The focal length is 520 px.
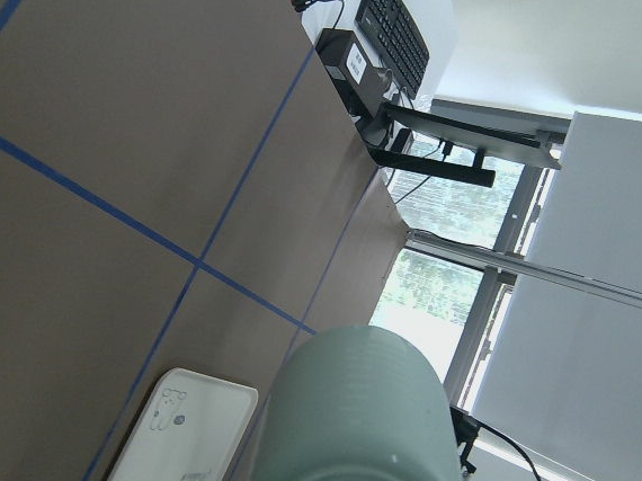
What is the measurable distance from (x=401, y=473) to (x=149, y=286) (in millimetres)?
576

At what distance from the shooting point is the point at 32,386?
56.5 centimetres

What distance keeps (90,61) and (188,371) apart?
1.505 feet

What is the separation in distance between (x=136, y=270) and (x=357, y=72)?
1.955ft

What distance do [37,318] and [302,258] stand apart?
0.50 m

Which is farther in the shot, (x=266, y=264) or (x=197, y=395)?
(x=266, y=264)

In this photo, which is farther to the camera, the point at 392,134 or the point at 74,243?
the point at 392,134

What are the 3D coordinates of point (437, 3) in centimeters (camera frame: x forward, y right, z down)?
(136.8, 30.7, -62.3)

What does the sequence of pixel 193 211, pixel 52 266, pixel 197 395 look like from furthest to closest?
pixel 197 395 > pixel 193 211 > pixel 52 266

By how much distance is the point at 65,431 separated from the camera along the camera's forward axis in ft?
2.05

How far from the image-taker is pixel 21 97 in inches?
18.47

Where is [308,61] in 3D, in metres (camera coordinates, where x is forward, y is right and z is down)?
(0.815, -0.020, -0.281)

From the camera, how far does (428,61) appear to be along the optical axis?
1.41 metres

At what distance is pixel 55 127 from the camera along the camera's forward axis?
0.51 meters

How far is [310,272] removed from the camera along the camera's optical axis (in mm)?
1013

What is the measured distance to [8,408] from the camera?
21.63 inches

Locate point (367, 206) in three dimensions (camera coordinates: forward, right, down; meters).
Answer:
(1.150, 0.103, -0.074)

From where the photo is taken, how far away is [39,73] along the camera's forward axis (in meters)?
0.48

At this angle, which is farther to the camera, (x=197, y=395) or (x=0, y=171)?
(x=197, y=395)

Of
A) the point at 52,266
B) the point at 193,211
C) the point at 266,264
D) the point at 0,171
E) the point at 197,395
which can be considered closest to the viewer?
the point at 0,171

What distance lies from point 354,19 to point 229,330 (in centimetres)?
65.5

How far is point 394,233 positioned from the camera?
1.33m

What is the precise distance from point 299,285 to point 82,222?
0.50 metres
